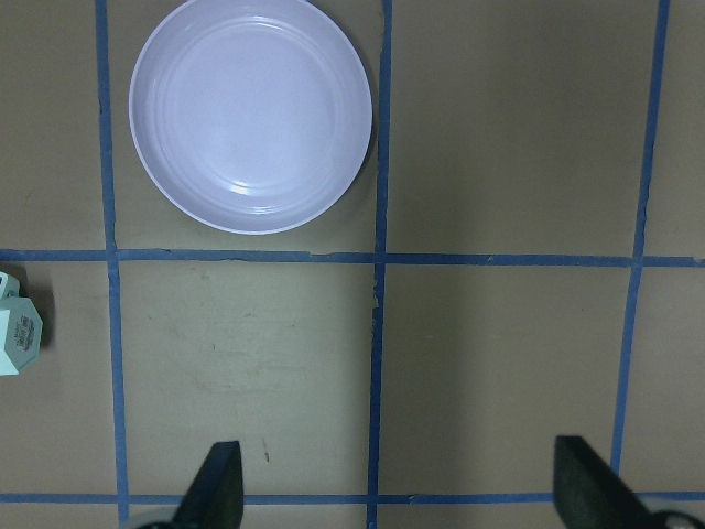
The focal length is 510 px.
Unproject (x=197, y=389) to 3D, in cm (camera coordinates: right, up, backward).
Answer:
(-15.0, -11.7, -48.4)

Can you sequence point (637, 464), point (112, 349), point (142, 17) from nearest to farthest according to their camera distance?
point (142, 17)
point (112, 349)
point (637, 464)

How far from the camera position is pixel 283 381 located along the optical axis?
0.486 m

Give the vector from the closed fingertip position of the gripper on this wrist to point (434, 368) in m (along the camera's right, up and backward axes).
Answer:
(0.063, -0.040, -0.329)

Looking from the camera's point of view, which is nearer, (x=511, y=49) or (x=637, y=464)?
(x=511, y=49)

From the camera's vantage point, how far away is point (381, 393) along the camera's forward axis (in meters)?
0.491

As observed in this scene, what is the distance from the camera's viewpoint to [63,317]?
1.541ft

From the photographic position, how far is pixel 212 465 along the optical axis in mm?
131

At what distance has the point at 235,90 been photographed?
43.9 cm

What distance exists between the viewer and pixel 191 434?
0.491 m

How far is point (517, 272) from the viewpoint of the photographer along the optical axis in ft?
1.569

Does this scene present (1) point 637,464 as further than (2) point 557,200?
Yes

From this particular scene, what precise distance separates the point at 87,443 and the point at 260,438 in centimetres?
16.5

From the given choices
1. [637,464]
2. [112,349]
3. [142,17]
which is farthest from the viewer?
[637,464]

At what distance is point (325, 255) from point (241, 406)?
0.166m

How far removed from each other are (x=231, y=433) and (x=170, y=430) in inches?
2.31

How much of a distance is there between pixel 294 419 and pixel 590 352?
11.52 inches

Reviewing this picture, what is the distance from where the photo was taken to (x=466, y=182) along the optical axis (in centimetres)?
46.4

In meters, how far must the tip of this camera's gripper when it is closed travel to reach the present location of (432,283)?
0.325

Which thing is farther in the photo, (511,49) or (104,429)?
(104,429)

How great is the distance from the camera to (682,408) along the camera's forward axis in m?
0.504

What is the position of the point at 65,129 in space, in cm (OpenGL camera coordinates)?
(-25.3, 12.0, -44.5)

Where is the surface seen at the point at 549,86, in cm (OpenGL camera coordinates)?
(17.2, 16.0, -45.4)

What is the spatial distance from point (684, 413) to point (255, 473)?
428mm

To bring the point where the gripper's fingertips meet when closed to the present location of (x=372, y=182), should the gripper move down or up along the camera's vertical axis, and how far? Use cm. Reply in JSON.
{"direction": "up", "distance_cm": 13.3}

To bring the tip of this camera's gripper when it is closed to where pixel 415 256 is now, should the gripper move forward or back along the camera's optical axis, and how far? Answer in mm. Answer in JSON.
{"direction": "forward", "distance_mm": 312}

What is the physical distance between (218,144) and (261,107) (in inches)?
1.95
